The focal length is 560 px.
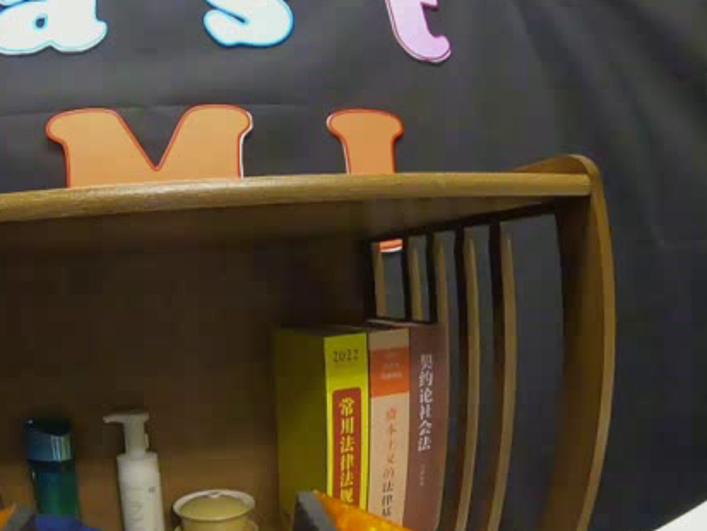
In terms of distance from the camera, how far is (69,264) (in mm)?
560

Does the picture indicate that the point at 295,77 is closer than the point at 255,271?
No

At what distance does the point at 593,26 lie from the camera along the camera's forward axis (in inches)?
59.01

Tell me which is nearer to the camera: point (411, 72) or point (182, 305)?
point (182, 305)

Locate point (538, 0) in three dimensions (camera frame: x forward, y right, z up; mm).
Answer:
(1624, 706, 982)

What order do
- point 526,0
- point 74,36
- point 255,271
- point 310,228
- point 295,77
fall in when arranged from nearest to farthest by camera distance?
point 310,228 → point 255,271 → point 74,36 → point 295,77 → point 526,0

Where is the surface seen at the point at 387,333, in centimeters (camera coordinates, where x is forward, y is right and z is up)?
(52.1, 3.4, -7.0)

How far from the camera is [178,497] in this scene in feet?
1.92

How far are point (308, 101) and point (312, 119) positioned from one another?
0.05 metres

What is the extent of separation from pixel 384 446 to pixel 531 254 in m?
0.76

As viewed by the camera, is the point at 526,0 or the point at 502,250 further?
the point at 526,0

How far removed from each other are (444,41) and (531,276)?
0.75 meters

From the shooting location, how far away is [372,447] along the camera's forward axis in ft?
1.65

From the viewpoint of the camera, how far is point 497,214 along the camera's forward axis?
1.458ft

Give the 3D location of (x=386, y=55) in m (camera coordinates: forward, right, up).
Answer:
(1.308, 0.114, 0.583)

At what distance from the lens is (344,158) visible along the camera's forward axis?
1200 mm

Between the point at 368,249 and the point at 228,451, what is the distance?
1.049 feet

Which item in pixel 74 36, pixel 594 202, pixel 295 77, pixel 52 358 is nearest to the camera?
pixel 594 202

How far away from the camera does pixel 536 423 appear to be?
110.8 centimetres

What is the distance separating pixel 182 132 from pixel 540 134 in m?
0.98

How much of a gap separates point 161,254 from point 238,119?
58.9 centimetres

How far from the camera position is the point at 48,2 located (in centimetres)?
98.1

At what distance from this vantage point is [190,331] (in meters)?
0.61
